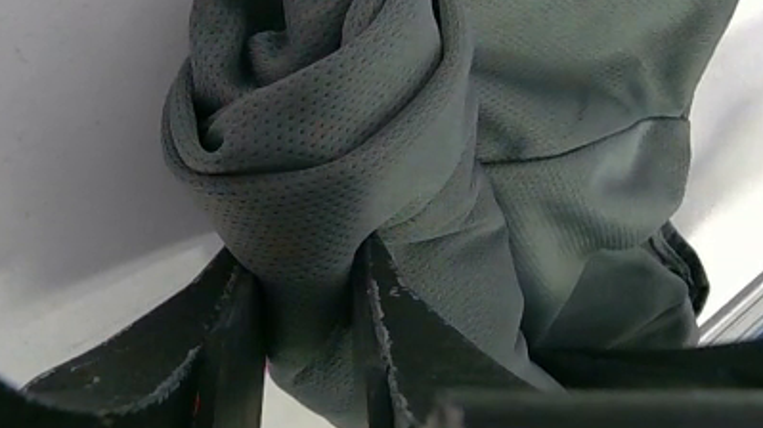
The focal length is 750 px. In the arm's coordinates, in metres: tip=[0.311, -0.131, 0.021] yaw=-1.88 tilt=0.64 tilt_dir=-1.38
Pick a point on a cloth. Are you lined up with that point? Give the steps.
Cloth: pixel (343, 113)
Where the gripper would land if it went straight down: (278, 206)
Gap right in the picture ≈ -0.003 m
Gap up in the picture ≈ 0.039 m
Picture right, in the arm's axes = (cos(yaw), sin(yaw)) = (cos(-1.88), sin(-1.88)) = (-0.304, -0.953)
Picture up, in the arm's axes = (-sin(yaw), cos(yaw)) = (0.953, -0.304)
Move = gap right × picture right + gap up × picture up = -0.003 × (-0.304, -0.953) + 0.039 × (0.953, -0.304) = (0.038, -0.009) m
Target = tip + move = (0.311, -0.131) + (0.038, -0.009) = (0.349, -0.140) m
Distance to move = √(0.038² + (-0.009)²) = 0.039 m
Lined up (within 0.02 m)? 0.039 ≥ 0.02, so no
